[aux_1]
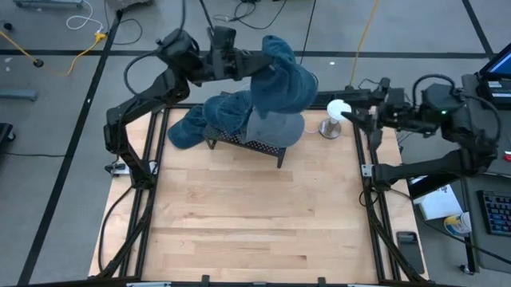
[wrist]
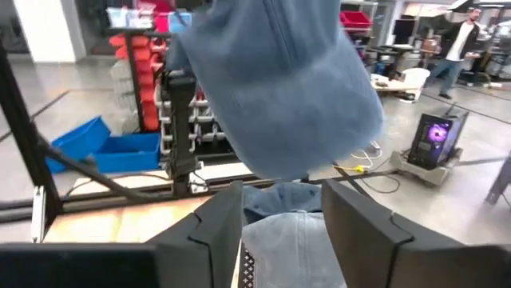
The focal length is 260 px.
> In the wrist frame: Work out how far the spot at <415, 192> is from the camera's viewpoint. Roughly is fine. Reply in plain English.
About 8 feet.
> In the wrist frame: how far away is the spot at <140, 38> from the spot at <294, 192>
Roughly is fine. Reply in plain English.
Roughly 8 feet in a straight line.
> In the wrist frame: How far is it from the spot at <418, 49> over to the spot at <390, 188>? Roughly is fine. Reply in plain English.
About 13 feet apart.
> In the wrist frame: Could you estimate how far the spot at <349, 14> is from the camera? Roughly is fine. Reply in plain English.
17 feet, roughly.
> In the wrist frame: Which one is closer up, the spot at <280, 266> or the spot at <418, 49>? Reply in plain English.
The spot at <280, 266> is the nearer one.
